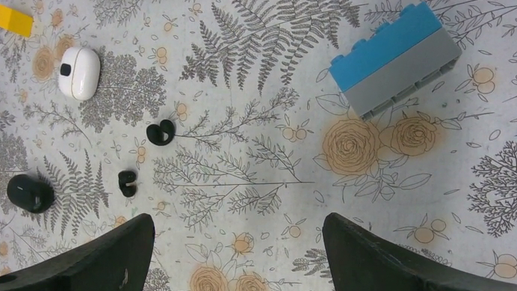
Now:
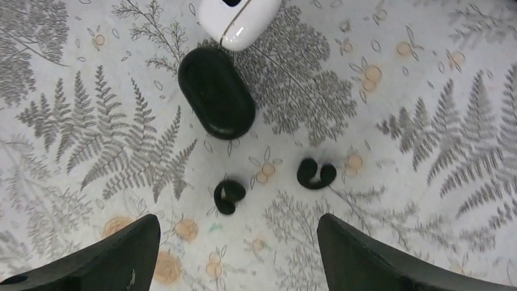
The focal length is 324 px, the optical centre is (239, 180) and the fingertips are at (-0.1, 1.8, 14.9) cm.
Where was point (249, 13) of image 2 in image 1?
[78, 71]
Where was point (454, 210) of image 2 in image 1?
[256, 92]
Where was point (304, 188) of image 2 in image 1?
[164, 147]
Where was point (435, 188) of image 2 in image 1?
[234, 87]
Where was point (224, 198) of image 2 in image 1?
[128, 186]
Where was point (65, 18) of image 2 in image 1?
[22, 143]
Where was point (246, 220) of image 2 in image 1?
[146, 193]
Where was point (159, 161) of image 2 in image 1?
[89, 190]
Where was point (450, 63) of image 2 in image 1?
[194, 12]
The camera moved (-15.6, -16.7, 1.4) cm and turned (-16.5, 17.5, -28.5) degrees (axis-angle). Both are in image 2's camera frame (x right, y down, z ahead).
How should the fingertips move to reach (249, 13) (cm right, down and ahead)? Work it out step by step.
Same point in image 1: (78, 71)
Lens distortion: small
Corrected for the turn = (78, 71) rotated by (16.5, -17.5, 28.5) degrees = (18, -221)
Parallax in y = -221 - 13 = -234 px
Pixels from centre = -221 - 180 = -401 px
Depth = (focal length * move down - pixels from centre * move ahead) / parallax = (324 * (-16.7) - (-401) * 1.4) / (-234) = (-5410.8 - (-561.4)) / (-234) = -4849.4 / (-234) = 20.7 cm
Right of the camera = (x - centre x) * depth / focal length = (249 - 239) * 20.7 / 324 = 0.6 cm
Down from the camera = (y - centre y) * depth / focal length = (13 - 180) * 20.7 / 324 = -10.7 cm
From the fingertips = (right, down, depth) - fingertips = (0.6, -10.7, 20.7) - (-0.1, 1.8, 14.9) = (0.7, -12.5, 5.8) cm
Between the fingers? no
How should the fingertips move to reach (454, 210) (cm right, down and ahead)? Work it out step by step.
Same point in image 1: (256, 92)
Lens distortion: small
Corrected for the turn = (256, 92) rotated by (16.5, -17.5, 28.5) degrees = (226, -21)
Parallax in y = -21 - 210 = -231 px
Pixels from centre = -21 - 180 = -201 px
Depth = (focal length * move down - pixels from centre * move ahead) / parallax = (324 * (-16.7) - (-201) * 1.4) / (-231) = (-5410.8 - (-281.4)) / (-231) = -5129.4 / (-231) = 22.2 cm
Right of the camera: about 14.9 cm
Down from the camera: about 2.0 cm
From the fingertips = (right, down, depth) - fingertips = (14.9, 2.0, 22.2) - (-0.1, 1.8, 14.9) = (15.0, 0.2, 7.3) cm
Between the fingers? no
